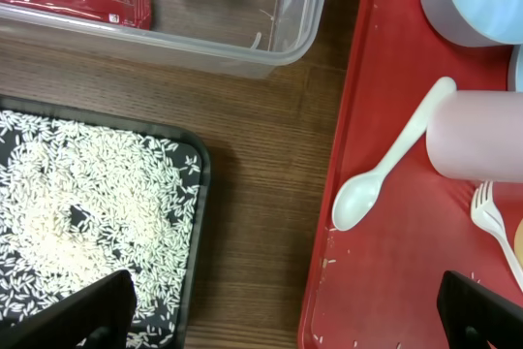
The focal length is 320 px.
<question>What left/right and up/down correction puts the red tray at [369, 309] dead ahead of the jaws in inches?</question>
<answer>right 2.9, then down 6.3</answer>
<question>how much do we shift the wrist sideways to center the fingers on the spoon at [358, 193]
Measure in inches.</question>
<answer>right 2.3</answer>
<question>Going 3 in along the direction the fingers point: short of the spoon at [358, 193] still? Yes or no?</question>
<answer>yes</answer>
